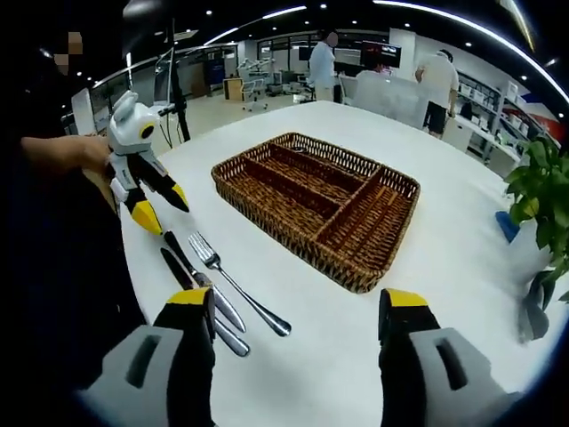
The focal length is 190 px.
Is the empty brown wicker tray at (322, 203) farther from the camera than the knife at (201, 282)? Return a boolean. true
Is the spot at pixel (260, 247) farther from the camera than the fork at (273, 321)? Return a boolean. true
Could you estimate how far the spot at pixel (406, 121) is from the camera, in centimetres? Looks like 84.7 centimetres.
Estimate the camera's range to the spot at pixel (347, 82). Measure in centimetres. Somewhere near 188.3 centimetres.
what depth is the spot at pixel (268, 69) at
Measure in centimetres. Close to 427.8 centimetres.
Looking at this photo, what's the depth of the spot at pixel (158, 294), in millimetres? About 203 millimetres from the camera.
